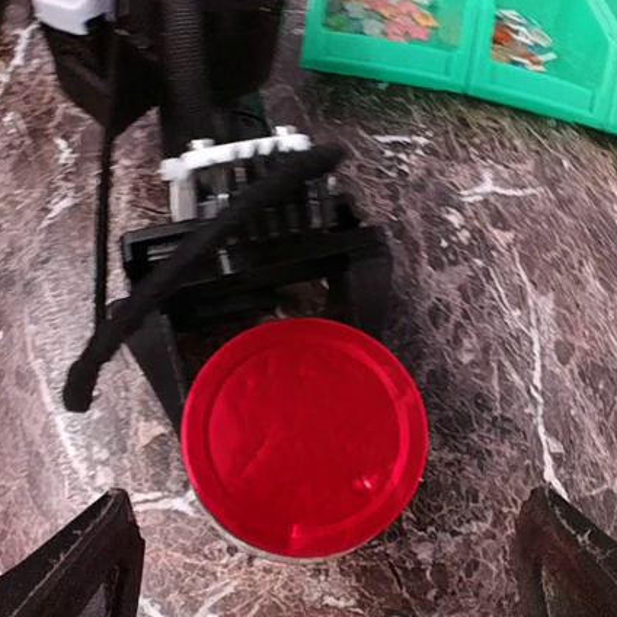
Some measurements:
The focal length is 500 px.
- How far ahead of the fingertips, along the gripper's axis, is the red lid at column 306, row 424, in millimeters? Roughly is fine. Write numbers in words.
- Thirty-one millimetres.
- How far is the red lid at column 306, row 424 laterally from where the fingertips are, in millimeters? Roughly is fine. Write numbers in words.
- Left: six millimetres.
